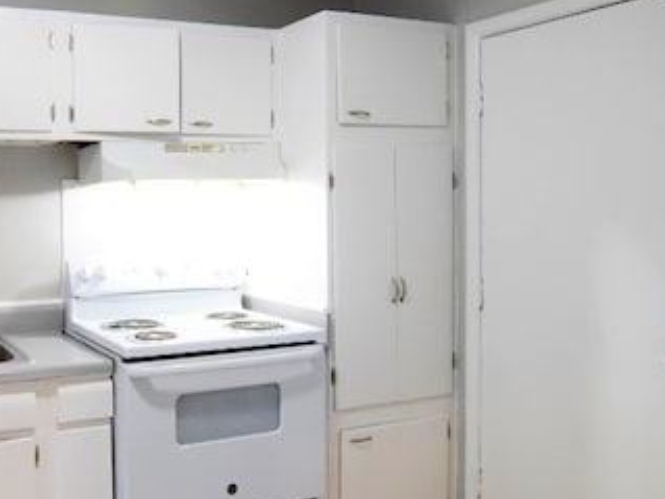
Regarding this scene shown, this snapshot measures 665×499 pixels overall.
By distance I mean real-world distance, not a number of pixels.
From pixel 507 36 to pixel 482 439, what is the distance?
1.55 meters

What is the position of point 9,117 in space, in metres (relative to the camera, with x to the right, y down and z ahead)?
(-1.14, -0.47, 2.72)

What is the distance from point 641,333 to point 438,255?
847mm

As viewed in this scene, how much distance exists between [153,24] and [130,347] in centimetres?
124

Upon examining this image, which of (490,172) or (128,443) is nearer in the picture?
(128,443)

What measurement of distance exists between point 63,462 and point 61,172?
47.2 inches

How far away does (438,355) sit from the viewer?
333 cm

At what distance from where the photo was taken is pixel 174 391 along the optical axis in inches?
104

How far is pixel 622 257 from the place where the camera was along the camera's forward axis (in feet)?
9.03

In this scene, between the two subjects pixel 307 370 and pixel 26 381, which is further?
pixel 307 370

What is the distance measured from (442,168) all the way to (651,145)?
2.81ft

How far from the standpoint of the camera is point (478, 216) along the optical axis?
128 inches

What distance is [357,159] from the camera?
10.2 ft

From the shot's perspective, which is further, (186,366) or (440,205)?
(440,205)

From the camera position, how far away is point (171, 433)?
2.64m

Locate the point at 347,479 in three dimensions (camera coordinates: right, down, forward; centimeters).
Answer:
(5, 88, 314)

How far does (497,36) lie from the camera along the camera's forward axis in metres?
3.15

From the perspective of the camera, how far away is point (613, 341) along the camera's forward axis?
9.17ft

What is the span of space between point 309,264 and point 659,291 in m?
1.20

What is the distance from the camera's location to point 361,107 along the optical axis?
10.2ft

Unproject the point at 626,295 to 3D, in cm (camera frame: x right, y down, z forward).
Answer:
(93, 15, 275)
